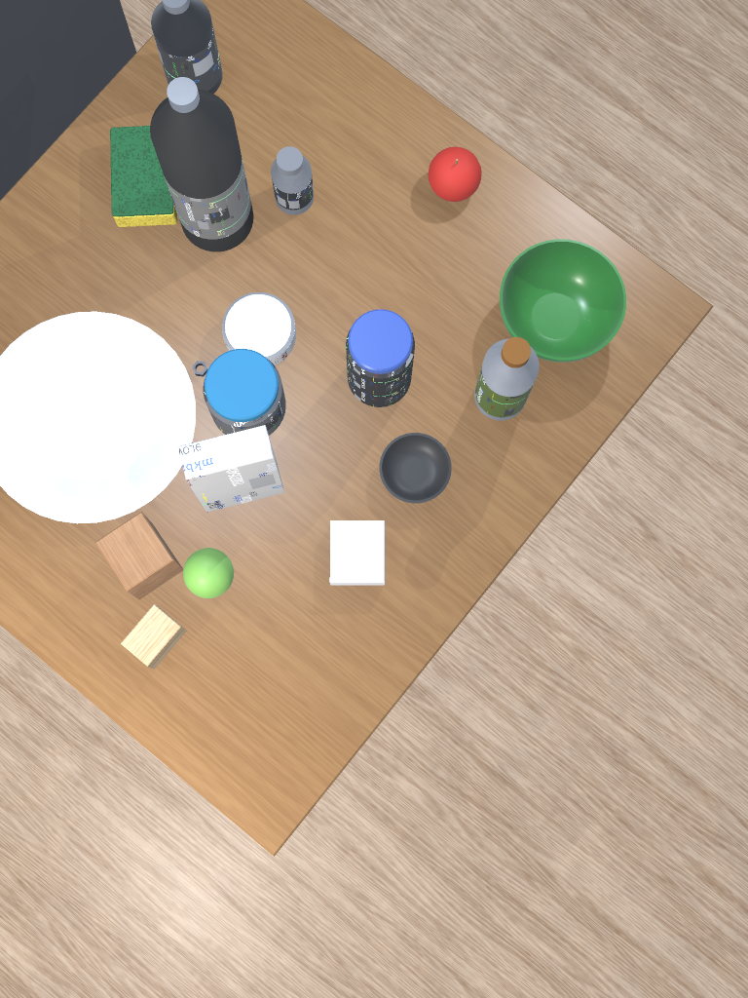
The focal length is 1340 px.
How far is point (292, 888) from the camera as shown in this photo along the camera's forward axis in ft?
7.466

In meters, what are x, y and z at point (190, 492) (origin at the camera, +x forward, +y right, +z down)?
(1.550, -0.213, -0.007)

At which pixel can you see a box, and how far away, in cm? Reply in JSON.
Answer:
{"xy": [356, 553], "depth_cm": 151.0}

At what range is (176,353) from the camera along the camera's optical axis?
5.190 ft

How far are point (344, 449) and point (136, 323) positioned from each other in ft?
0.934

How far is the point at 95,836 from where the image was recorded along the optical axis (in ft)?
7.514

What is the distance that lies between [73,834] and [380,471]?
110.3 centimetres

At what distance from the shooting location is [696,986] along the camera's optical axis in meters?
2.248

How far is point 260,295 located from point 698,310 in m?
0.520

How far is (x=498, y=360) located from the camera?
4.682 feet

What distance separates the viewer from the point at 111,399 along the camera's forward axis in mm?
1567

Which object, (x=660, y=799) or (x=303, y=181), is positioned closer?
(x=303, y=181)

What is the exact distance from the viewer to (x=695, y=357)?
245.9 cm

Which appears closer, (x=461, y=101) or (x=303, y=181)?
(x=303, y=181)

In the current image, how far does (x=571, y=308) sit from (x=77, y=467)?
0.609 m

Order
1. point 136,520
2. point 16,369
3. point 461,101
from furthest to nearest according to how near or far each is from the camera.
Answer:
point 461,101 → point 16,369 → point 136,520

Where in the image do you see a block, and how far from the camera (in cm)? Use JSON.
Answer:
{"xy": [138, 556], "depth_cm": 145.2}

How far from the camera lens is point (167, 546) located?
4.958 ft

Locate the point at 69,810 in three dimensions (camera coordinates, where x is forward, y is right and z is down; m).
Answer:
(2.299, -0.522, 0.534)
